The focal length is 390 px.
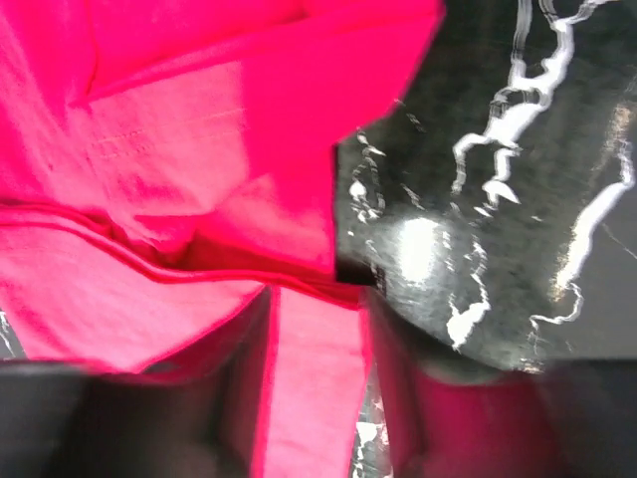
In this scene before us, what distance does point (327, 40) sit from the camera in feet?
0.402

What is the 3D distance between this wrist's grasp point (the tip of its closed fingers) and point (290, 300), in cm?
4.3

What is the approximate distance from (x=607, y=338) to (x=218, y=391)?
0.185m

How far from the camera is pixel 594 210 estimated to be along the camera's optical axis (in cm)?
14.9

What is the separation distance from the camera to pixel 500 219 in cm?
16.0

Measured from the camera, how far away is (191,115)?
134 millimetres

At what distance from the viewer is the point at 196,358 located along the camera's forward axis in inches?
3.13

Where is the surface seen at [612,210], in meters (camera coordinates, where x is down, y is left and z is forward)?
(-0.012, -0.111, 0.147)

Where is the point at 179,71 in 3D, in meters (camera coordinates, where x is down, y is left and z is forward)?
(-0.057, 0.047, 0.128)

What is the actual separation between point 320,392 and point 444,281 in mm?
98

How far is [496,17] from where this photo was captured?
12.7 cm

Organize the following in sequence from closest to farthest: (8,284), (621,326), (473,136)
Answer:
(473,136), (621,326), (8,284)

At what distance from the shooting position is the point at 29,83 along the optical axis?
165 mm

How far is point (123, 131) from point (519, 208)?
0.157m

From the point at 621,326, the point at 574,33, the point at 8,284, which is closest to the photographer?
the point at 574,33

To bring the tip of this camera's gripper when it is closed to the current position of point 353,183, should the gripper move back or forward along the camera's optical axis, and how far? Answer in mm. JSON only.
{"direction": "forward", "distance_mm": 19}

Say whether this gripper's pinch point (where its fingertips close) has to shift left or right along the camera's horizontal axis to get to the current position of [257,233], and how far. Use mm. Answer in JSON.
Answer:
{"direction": "left", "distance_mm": 29}

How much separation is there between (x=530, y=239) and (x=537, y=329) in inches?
1.92

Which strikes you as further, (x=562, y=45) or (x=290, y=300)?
(x=290, y=300)

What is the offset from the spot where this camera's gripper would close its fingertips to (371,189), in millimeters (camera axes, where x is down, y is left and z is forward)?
(-42, -23, 18)

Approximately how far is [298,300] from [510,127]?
0.381ft

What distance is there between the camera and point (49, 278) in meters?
0.224

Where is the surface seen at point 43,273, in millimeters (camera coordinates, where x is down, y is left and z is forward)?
(17, 161, 223)

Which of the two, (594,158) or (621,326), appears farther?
(621,326)

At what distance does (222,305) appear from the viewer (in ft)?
0.630

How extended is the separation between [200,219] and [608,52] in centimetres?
16.9

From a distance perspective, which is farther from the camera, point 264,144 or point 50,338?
point 50,338
